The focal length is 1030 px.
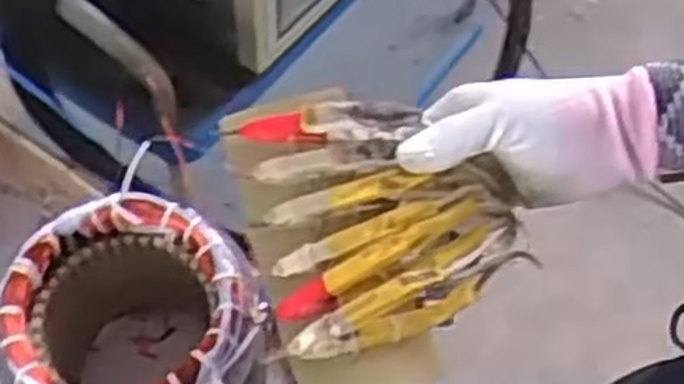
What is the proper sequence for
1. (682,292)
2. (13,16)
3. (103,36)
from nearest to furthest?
1. (103,36)
2. (13,16)
3. (682,292)

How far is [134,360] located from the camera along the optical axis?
749 millimetres

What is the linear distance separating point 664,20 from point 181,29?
4.313 ft

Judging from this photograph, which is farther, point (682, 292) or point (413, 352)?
point (682, 292)

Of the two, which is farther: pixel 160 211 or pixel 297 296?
pixel 160 211

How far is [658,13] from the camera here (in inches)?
80.31

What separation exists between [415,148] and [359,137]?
0.150 feet

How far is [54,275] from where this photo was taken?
62.7 cm

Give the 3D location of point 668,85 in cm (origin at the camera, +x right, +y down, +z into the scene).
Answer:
(17.4, -5.7, 55.4)

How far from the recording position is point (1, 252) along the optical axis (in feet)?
2.53

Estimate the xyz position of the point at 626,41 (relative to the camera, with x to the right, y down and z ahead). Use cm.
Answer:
(55.6, -29.5, 203.0)

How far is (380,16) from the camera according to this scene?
179.2 cm

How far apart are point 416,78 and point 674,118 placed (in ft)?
4.32

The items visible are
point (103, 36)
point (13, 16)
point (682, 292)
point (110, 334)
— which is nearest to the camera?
point (110, 334)

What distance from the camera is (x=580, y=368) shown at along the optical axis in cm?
163.8

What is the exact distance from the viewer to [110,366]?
2.428 feet

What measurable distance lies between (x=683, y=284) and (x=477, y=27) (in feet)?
1.82

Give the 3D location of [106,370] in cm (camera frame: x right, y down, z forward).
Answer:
(-16.9, 12.8, 73.8)

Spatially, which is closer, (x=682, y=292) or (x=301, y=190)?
(x=301, y=190)

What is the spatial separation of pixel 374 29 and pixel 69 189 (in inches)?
41.57

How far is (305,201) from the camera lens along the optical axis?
0.55 metres

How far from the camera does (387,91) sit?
187.0cm

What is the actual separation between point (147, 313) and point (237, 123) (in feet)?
0.76
